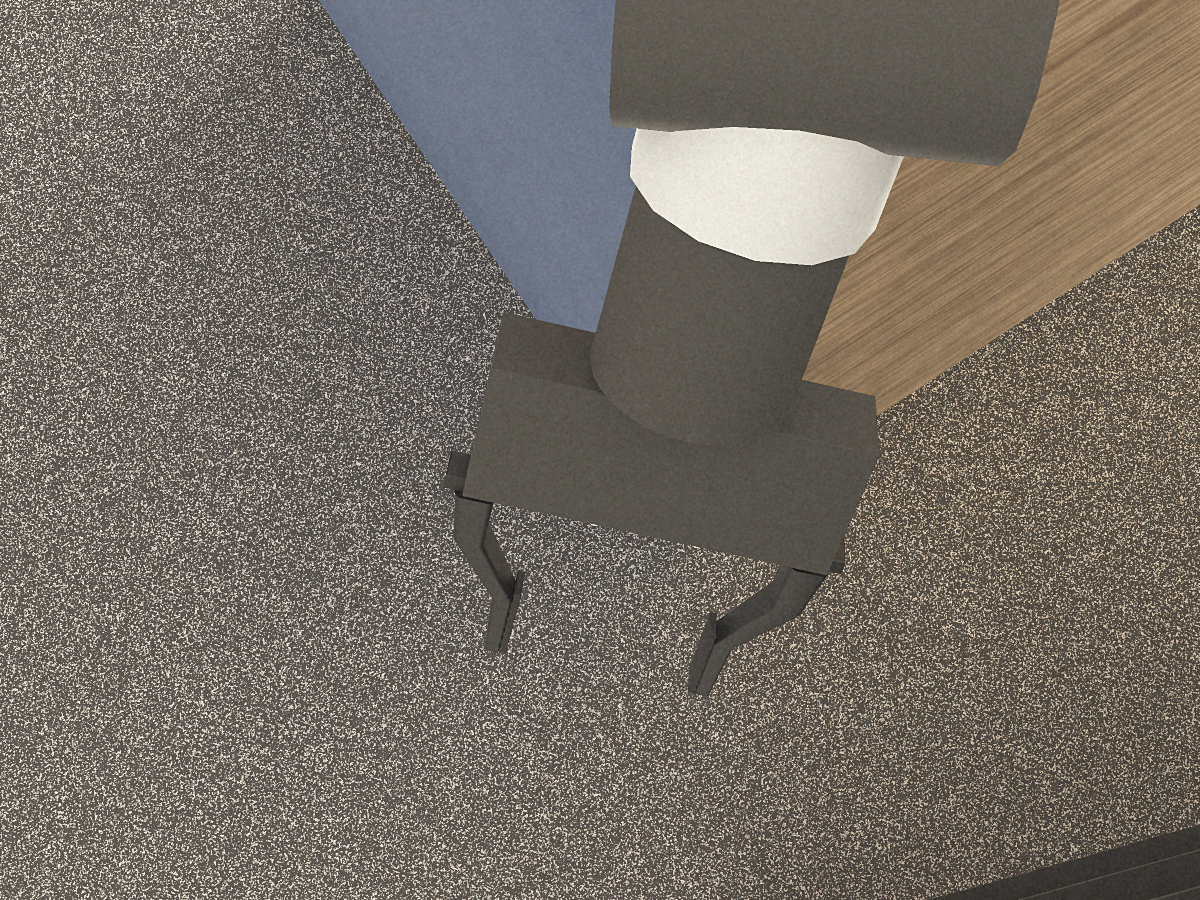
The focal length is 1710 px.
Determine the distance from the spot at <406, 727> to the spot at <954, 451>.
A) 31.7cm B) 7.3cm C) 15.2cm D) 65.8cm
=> D)
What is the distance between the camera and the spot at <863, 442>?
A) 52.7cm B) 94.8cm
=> A)
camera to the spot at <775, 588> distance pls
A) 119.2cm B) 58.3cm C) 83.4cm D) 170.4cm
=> B)
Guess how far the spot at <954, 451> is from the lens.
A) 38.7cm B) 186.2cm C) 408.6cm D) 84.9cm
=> B)
